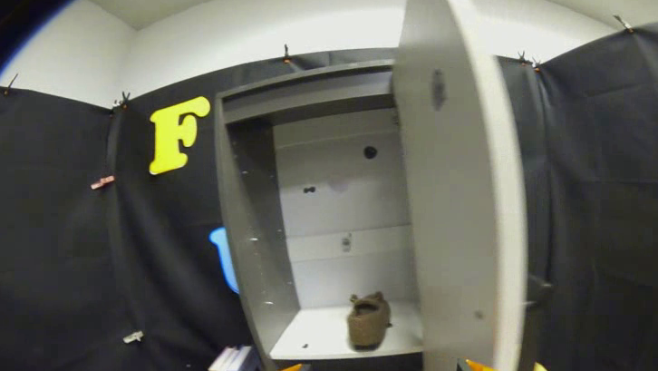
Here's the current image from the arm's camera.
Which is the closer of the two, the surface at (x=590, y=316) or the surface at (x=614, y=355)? the surface at (x=614, y=355)
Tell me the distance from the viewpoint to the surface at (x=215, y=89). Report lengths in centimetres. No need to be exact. About 102 cm.
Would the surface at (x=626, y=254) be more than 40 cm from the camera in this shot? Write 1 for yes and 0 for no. 1
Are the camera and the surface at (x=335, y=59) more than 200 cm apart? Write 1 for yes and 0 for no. 0
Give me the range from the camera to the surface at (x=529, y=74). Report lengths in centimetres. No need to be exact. I'd estimate 97 cm.
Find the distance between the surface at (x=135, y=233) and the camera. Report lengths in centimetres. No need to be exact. Roughly 93 cm from the viewpoint.
